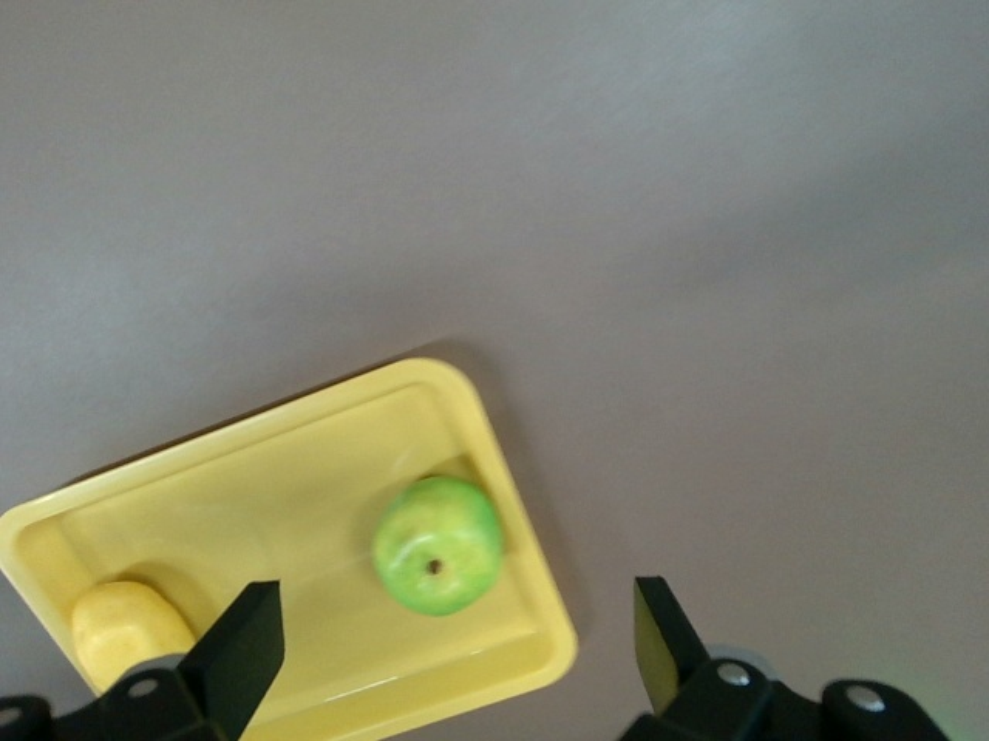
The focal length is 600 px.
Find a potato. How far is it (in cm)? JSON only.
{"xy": [124, 627], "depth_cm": 38.2}
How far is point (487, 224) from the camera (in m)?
0.362
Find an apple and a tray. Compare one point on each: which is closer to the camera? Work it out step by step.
Apple: pixel (438, 544), depth: about 34.7 cm
Tray: pixel (265, 494), depth: about 40.5 cm
Compare the depths: 34.7 < 40.5
Closer to the camera: apple
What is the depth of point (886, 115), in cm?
35.0
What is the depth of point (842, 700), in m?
0.095
